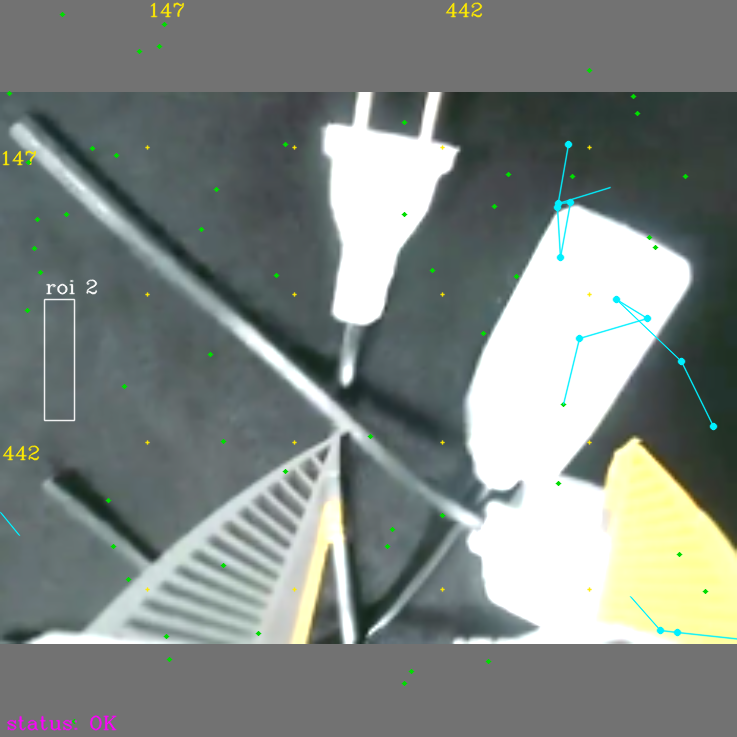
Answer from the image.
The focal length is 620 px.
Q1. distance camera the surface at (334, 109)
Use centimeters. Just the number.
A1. 12.9

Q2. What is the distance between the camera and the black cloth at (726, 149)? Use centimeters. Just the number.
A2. 12.5

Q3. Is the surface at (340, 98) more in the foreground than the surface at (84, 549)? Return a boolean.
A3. true

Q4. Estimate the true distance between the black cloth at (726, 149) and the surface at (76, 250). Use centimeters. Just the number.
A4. 14.1

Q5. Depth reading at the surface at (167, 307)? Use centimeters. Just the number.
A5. 14.6

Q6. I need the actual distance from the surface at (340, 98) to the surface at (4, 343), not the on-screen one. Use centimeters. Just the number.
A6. 9.8

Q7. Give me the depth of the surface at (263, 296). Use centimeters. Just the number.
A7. 14.3

